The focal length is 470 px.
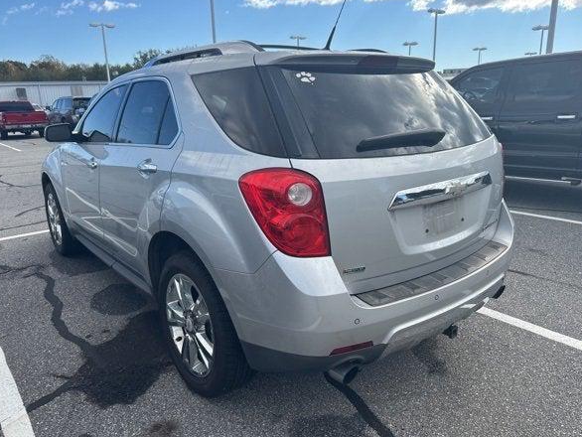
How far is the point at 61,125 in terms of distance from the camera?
4.16m

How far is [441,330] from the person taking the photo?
241cm

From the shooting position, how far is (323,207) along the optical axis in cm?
201

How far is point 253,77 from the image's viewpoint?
2277 mm

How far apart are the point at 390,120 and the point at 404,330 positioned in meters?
1.01

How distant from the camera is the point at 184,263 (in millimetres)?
2467

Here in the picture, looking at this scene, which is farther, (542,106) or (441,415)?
(542,106)

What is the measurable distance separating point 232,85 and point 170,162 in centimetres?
57

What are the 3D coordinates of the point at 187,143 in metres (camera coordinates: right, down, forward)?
(-0.55, -0.40, 2.54)

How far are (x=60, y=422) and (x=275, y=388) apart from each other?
1.13m

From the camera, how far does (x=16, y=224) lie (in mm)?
6454

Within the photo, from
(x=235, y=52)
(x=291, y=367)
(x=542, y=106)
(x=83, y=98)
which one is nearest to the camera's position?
(x=291, y=367)

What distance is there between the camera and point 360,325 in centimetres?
201

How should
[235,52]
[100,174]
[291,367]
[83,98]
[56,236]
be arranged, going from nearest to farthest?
[291,367]
[235,52]
[100,174]
[56,236]
[83,98]

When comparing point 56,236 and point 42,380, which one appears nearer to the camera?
point 42,380

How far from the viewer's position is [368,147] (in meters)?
2.17

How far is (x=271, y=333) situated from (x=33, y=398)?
156 centimetres

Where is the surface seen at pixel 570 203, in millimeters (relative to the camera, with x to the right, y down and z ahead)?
(4006, -221, 6774)

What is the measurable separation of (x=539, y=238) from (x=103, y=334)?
4.49 metres

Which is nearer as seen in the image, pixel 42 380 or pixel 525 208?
pixel 42 380

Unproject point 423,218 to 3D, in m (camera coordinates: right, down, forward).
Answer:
(0.64, 0.00, 2.28)

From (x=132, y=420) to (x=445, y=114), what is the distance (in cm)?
234

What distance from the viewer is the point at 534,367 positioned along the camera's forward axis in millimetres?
2829
